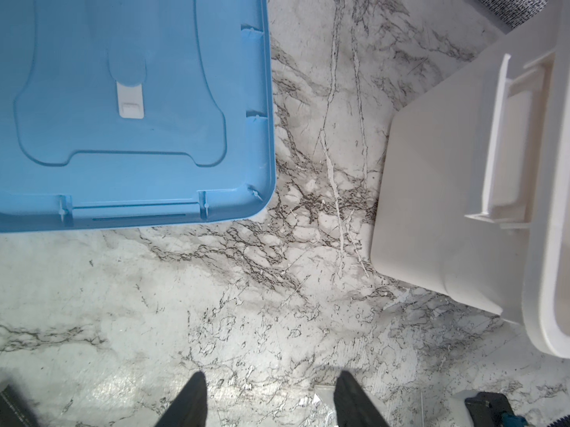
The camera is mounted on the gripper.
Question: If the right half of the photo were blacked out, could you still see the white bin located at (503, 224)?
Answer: No.

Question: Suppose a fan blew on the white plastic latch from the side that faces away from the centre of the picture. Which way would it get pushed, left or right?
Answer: Right.

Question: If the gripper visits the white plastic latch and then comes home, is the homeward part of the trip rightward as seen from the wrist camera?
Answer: Yes.

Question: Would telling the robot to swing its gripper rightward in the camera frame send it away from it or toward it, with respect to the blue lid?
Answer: Away from it.

